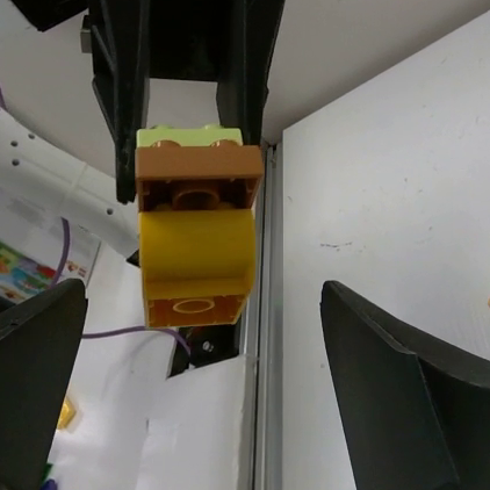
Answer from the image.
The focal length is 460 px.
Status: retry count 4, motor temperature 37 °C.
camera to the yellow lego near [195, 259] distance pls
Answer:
The yellow lego near [195, 259] appears at a camera distance of 123 millimetres.
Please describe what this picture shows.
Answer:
A black gripper holds a stack of toy building bricks above white surfaces, with another pair of dark gripper fingers in the foreground.
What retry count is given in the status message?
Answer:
The retry count is 4.
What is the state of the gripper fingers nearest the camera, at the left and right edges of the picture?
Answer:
They are open.
